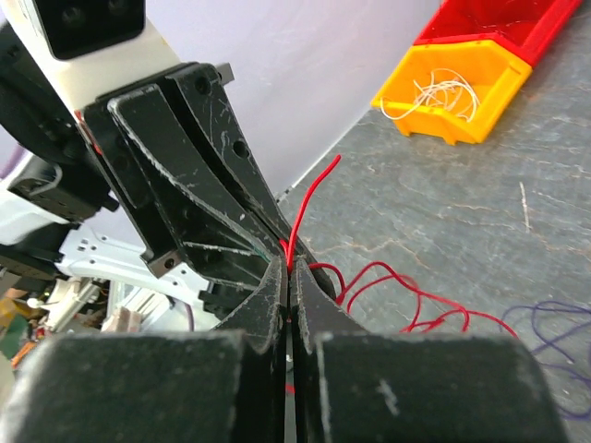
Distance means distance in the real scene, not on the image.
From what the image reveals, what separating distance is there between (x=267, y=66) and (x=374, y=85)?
0.24 metres

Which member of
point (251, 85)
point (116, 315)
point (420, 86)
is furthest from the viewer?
point (116, 315)

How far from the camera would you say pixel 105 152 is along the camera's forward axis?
151mm

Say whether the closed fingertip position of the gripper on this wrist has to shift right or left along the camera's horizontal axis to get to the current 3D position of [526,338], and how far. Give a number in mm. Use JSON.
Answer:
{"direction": "right", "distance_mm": 24}

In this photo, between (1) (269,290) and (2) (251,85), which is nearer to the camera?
(1) (269,290)

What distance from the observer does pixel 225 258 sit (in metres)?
0.19

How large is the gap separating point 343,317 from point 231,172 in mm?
99

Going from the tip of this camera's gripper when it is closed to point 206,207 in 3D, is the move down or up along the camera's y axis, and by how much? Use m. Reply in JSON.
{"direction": "up", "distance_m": 0.025}

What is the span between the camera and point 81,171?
255mm

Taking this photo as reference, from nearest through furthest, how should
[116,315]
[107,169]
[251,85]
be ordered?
[107,169] < [251,85] < [116,315]

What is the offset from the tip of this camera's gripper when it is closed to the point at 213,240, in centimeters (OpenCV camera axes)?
(-3.8, -0.9, 3.4)

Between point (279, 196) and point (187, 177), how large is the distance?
2.123 ft

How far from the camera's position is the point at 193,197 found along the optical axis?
154 mm

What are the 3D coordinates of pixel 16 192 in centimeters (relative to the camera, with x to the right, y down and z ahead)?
(-21.3, -2.3, 27.3)

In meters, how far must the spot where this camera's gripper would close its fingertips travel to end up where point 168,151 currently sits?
0.07

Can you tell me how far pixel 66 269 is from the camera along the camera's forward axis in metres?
0.45

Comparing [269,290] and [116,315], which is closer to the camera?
[269,290]

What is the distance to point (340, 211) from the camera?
0.62 metres

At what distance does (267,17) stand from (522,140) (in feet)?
1.50

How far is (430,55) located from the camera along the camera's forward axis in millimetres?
552

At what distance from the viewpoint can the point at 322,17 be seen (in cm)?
65.5

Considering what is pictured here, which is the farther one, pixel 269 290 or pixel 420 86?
pixel 420 86

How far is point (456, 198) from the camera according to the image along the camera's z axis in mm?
477

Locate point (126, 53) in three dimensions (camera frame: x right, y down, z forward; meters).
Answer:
(-0.076, -0.076, 0.162)

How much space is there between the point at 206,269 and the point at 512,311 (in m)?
0.33

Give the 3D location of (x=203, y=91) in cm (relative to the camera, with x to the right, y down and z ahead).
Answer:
(-4.1, -5.9, 16.3)

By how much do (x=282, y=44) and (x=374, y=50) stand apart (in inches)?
7.62
